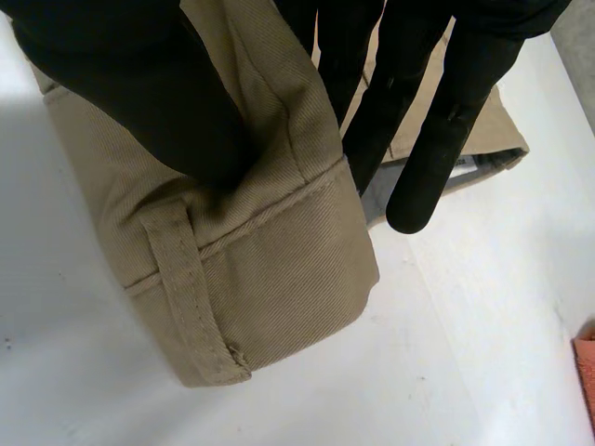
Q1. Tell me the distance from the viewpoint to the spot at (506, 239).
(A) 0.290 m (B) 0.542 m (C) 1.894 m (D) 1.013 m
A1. (A)

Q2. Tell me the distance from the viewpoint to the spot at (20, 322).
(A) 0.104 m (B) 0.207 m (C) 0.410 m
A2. (A)

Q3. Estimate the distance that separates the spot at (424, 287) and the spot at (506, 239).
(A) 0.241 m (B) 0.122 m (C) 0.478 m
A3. (B)

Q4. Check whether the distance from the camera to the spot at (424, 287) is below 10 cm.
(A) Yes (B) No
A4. (B)

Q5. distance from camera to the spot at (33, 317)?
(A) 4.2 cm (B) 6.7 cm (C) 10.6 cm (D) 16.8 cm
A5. (C)

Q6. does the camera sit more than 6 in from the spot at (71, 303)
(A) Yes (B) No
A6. (B)

